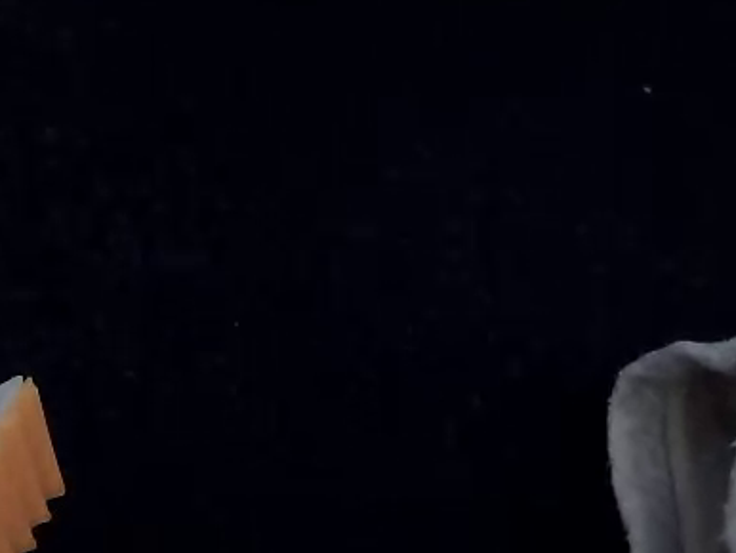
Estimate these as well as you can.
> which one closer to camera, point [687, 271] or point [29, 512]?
point [29, 512]
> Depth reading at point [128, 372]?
0.18 m
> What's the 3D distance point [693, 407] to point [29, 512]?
0.14 m
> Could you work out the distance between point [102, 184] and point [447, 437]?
0.08 m
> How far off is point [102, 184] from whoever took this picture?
0.20 m
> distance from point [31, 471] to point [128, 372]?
0.07 m
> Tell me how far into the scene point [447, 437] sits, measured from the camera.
0.20 m
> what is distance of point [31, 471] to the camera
0.11 m
